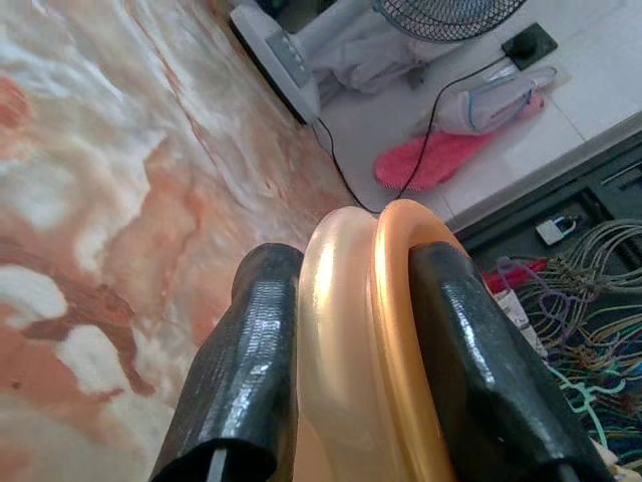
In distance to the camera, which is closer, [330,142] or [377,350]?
[377,350]

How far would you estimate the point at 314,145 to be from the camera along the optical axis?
29.86 inches

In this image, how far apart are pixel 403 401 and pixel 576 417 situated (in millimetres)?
26

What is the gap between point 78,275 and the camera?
0.17 meters

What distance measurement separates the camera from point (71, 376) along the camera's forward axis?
0.481ft

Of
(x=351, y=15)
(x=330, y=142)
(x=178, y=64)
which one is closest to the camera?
(x=178, y=64)

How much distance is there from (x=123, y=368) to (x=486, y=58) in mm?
978

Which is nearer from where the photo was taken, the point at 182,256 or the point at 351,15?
the point at 182,256

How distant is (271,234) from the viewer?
368mm

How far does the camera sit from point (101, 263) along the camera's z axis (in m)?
0.19

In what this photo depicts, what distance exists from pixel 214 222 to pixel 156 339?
0.389 ft

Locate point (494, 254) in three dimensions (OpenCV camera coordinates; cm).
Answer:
(39.1, 3.3, 92.8)

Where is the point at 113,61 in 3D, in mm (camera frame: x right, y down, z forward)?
(-151, -128, 290)

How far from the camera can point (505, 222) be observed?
0.92 meters

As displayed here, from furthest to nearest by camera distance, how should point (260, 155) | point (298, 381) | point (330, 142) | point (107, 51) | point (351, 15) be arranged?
1. point (330, 142)
2. point (351, 15)
3. point (260, 155)
4. point (107, 51)
5. point (298, 381)

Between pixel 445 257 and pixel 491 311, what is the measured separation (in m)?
0.02

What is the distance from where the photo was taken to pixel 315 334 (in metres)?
0.07

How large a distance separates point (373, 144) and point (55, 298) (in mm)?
865

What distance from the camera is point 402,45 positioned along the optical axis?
92.2 centimetres

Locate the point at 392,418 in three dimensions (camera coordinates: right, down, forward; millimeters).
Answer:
(11, 28, 64)

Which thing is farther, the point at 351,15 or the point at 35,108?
the point at 351,15

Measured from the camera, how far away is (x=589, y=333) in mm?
756

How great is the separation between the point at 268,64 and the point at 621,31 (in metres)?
0.72
